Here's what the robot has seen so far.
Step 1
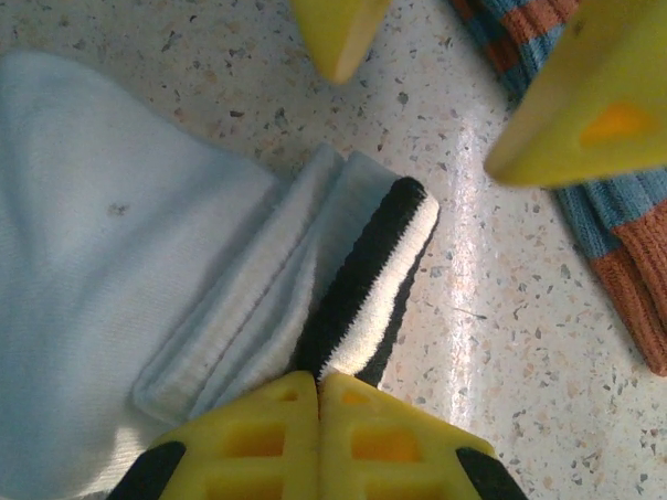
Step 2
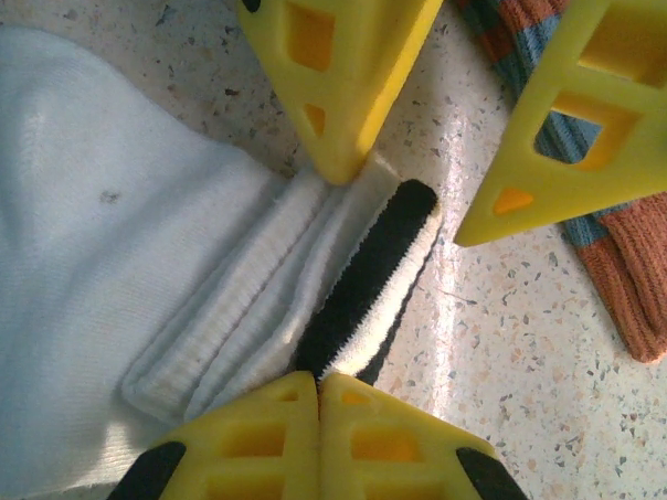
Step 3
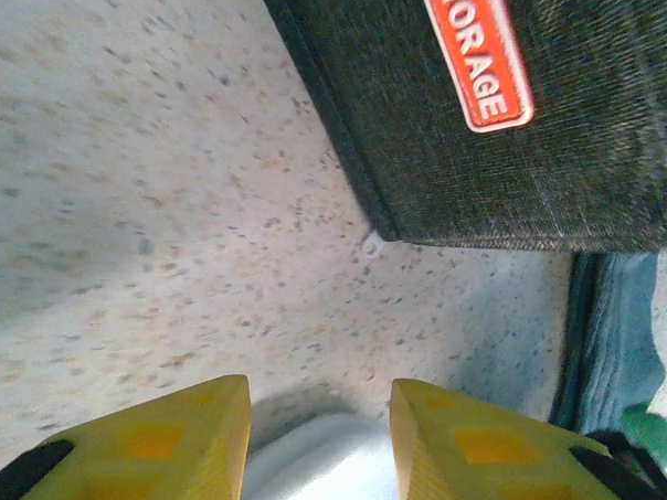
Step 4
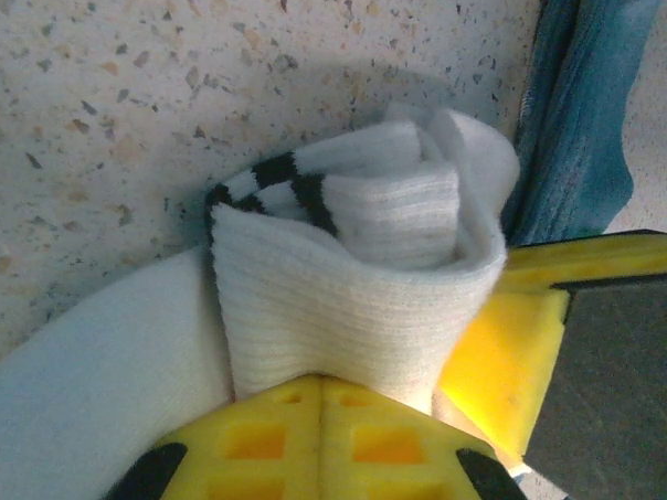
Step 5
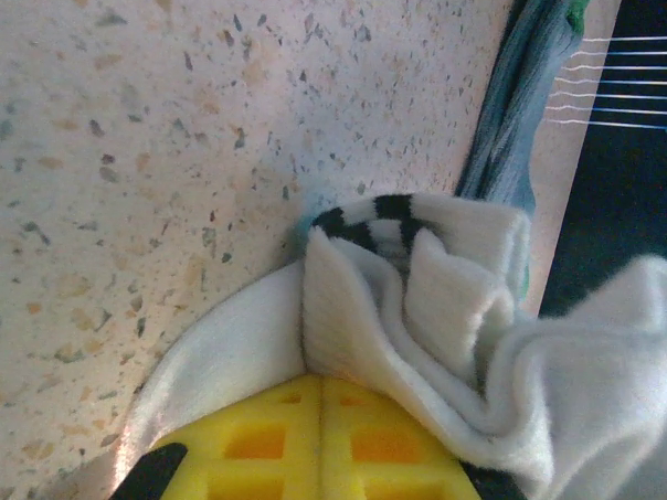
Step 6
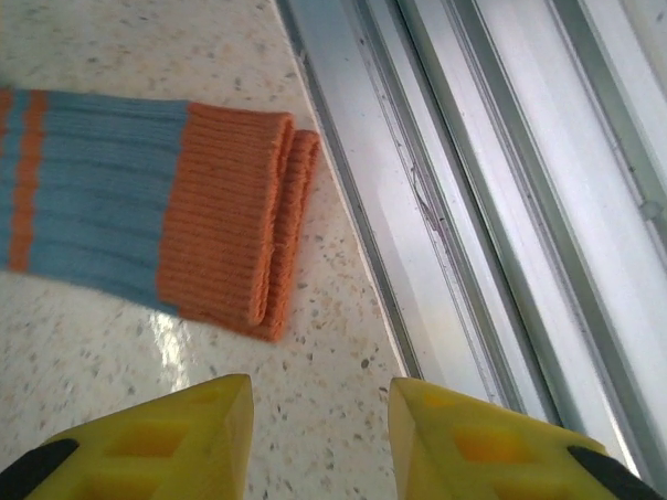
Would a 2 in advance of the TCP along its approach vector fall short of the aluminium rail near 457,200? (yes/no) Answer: yes
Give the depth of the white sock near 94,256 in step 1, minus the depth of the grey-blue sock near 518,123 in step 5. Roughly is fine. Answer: -3 in
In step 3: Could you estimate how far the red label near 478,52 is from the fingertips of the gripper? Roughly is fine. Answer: around 3 in
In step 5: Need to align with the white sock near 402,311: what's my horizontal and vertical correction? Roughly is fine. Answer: right by 1 in, up by 1 in
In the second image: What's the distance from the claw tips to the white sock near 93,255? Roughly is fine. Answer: around 2 in
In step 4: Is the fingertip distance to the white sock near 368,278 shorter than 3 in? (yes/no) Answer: yes
